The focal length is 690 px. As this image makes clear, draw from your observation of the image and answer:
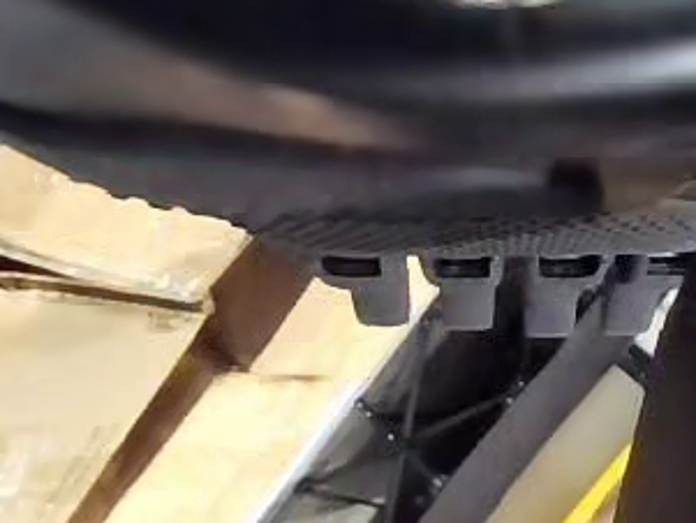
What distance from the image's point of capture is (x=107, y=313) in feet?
1.287

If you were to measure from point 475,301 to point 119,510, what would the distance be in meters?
0.438

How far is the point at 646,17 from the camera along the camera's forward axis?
0.143 ft

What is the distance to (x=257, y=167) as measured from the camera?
6.1cm

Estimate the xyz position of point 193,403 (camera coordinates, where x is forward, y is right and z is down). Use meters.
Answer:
(0.465, -0.096, 0.092)

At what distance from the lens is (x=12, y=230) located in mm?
345

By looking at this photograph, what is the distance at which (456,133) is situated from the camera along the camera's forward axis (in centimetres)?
5.2

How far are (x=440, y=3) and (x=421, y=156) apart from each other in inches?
0.45

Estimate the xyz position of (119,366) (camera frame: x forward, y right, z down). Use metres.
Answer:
(0.417, -0.123, 0.061)

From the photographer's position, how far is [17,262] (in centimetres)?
35.7

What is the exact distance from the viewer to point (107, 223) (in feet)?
1.219

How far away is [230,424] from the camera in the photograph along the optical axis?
0.504m

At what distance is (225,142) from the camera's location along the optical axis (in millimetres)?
58

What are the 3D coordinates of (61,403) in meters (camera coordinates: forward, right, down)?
(0.414, -0.152, 0.080)

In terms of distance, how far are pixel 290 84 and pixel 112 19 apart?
0.011 metres
